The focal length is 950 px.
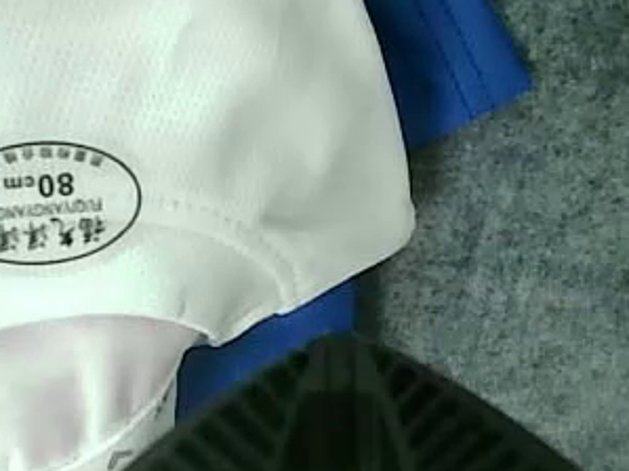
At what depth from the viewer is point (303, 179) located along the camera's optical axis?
0.188 meters

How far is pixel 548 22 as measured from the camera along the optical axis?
224 millimetres

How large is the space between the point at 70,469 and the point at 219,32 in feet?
0.278

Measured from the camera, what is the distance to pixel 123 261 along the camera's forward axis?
6.65 inches

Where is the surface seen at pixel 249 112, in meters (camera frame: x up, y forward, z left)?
(0.023, 0.175, 0.012)

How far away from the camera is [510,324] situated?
24.2 cm

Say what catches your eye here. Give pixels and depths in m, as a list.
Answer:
- bunched white shirt (55,70): 0.160 m
- blue shirt (421,30): 0.221 m

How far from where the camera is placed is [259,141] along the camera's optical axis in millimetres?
178

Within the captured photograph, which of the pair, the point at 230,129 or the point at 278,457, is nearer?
the point at 278,457

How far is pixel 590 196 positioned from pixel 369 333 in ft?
0.218

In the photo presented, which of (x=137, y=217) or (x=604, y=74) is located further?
(x=604, y=74)

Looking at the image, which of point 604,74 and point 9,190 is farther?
point 604,74

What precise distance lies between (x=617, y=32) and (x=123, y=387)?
0.139 meters

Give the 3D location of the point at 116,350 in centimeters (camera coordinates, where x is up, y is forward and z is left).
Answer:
(-2.0, 17.4, 3.5)

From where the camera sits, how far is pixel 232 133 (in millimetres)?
175

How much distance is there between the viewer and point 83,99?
0.532ft

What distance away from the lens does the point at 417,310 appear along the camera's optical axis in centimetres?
24.4

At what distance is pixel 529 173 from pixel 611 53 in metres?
0.035
